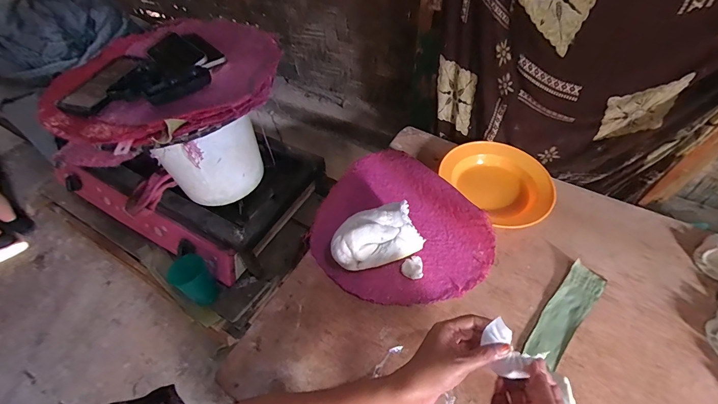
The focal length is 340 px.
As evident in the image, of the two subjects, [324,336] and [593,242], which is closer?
[324,336]

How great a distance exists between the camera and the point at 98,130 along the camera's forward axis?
544 millimetres

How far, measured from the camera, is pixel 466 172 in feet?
2.39

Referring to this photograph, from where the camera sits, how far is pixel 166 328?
5.048 ft

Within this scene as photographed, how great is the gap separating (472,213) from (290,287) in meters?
0.34

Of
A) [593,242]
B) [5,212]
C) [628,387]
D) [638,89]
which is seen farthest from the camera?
[5,212]

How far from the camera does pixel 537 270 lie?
23.81 inches

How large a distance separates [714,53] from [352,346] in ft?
2.21

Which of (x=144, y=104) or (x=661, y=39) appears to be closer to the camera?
(x=661, y=39)

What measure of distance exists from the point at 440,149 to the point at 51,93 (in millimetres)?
774

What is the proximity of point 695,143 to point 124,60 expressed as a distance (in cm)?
105.6

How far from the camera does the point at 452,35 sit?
25.43 inches

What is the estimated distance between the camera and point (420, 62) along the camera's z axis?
802 mm

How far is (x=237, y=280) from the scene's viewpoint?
83.2cm

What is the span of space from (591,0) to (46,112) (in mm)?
917

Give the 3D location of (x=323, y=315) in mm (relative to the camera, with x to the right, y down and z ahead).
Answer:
(-58, 186, 564)

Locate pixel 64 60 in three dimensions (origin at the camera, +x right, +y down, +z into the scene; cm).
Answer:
(-62.5, -30.0, 73.0)

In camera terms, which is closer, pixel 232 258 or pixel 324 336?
pixel 324 336

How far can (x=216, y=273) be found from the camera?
0.80 meters

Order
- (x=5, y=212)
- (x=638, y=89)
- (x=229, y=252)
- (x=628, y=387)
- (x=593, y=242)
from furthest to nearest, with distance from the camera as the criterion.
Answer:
1. (x=5, y=212)
2. (x=229, y=252)
3. (x=593, y=242)
4. (x=638, y=89)
5. (x=628, y=387)

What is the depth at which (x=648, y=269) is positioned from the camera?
0.61 meters

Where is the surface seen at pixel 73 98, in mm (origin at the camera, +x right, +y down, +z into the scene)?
(-513, -185, 619)

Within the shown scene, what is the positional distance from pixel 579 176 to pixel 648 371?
0.37 metres
